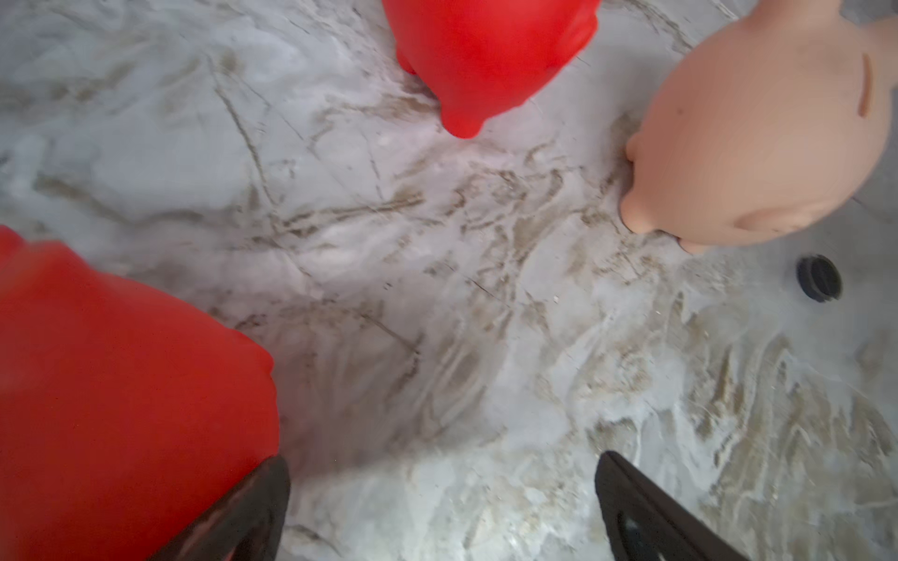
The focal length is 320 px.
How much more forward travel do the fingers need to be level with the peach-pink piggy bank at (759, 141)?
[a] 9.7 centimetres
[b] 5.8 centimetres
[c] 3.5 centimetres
[a] 9.7 centimetres
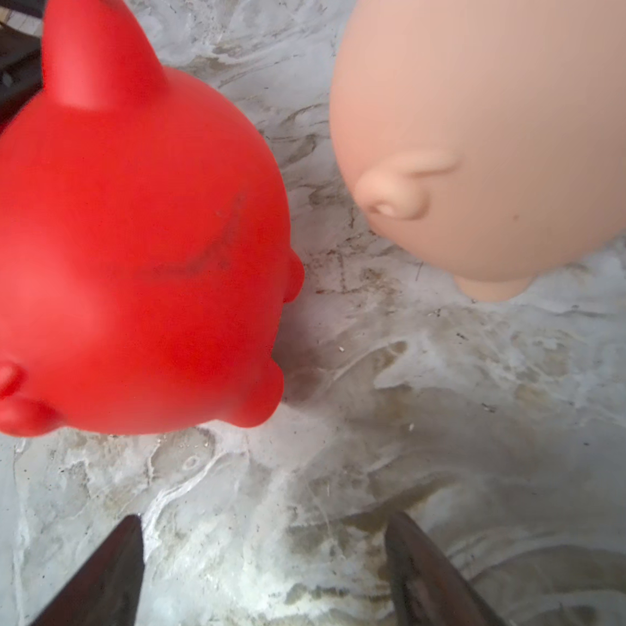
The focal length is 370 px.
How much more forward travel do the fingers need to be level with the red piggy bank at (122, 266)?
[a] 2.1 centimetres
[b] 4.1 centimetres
[a] 2.1 centimetres
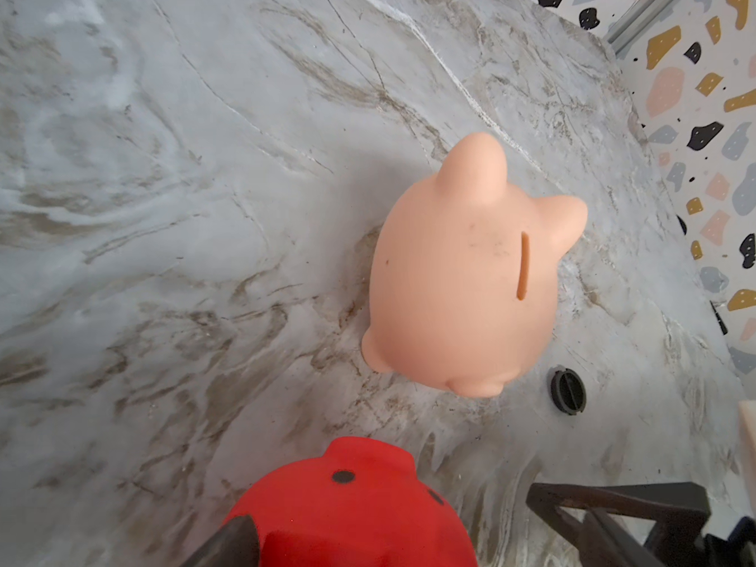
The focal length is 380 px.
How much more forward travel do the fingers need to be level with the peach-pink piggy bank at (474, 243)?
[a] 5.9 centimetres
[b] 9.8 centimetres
[b] 9.8 centimetres
